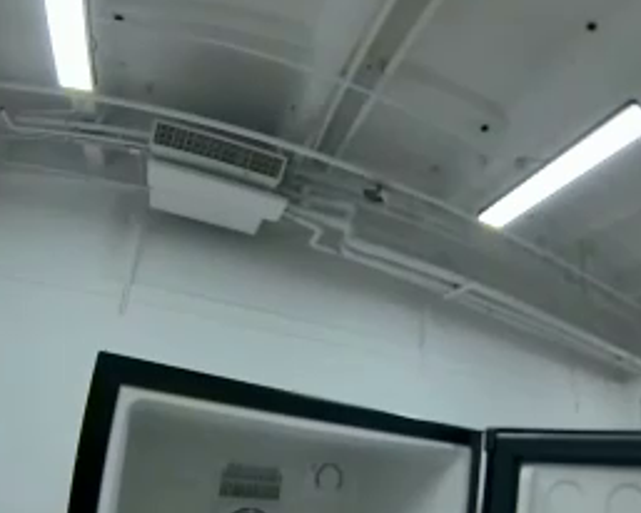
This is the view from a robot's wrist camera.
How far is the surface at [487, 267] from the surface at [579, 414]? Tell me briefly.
~2.46 m
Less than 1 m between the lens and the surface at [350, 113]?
no
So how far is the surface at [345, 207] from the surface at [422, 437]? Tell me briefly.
2.83 m or so.
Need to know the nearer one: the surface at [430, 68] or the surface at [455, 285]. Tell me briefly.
the surface at [430, 68]
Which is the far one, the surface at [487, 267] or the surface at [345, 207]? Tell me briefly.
It would be the surface at [487, 267].
